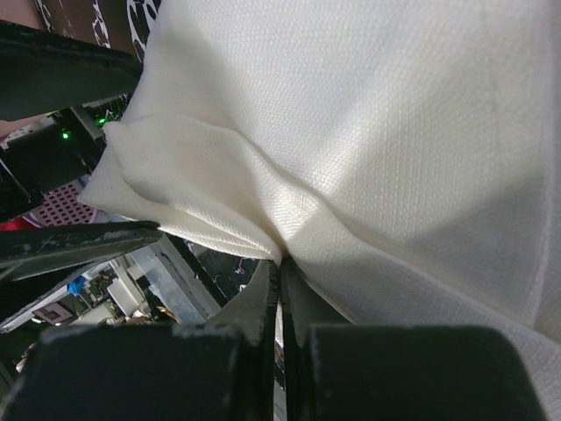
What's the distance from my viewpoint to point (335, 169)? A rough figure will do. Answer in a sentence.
In this image, the depth of point (335, 169) is roughly 9 centimetres.
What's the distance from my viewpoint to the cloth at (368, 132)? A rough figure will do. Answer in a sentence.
In this image, the depth of the cloth at (368, 132) is roughly 8 centimetres.
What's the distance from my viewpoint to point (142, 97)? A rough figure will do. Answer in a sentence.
In this image, the depth of point (142, 97) is roughly 12 centimetres.
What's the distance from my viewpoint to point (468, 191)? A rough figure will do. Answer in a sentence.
In this image, the depth of point (468, 191) is roughly 7 centimetres.
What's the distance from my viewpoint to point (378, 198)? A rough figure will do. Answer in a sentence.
In this image, the depth of point (378, 198) is roughly 8 centimetres.
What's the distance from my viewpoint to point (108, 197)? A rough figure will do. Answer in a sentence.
In this image, the depth of point (108, 197) is roughly 12 centimetres.
